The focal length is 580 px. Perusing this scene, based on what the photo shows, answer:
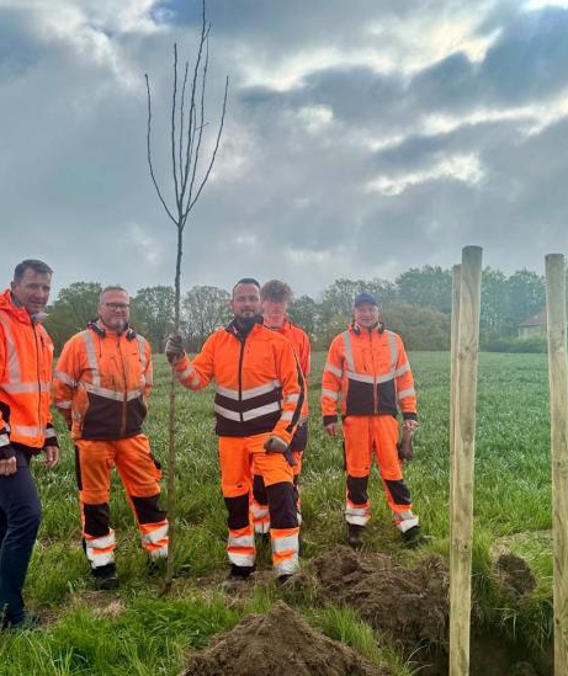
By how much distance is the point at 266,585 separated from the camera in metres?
4.45

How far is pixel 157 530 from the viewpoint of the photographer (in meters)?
5.07

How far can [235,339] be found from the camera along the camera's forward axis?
506 centimetres

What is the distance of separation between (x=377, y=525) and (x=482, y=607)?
6.95 feet

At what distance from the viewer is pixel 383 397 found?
598cm

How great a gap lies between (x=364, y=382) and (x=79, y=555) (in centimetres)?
320

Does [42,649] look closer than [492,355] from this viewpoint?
Yes

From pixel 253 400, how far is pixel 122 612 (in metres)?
1.90

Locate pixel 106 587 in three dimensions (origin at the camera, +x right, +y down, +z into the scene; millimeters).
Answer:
(-1454, 2051, 4633)

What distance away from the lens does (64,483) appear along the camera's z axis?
7724mm

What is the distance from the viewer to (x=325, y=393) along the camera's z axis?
6.36 meters

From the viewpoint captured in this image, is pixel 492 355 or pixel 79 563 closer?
pixel 79 563

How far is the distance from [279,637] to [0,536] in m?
2.24

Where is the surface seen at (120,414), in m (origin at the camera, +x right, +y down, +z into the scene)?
(-1.39, 0.65, 4.86)

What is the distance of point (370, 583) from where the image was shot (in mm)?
4088

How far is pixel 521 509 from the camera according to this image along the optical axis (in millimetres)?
6204

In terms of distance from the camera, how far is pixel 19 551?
12.3ft

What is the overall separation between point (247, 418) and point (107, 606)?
5.90 ft

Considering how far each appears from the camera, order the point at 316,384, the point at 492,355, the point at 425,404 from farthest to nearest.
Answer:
1. the point at 492,355
2. the point at 316,384
3. the point at 425,404

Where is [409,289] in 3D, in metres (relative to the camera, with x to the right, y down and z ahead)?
(14.54, -5.51, 67.36)

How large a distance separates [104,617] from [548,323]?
3.30m

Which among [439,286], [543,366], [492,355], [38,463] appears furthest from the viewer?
[439,286]
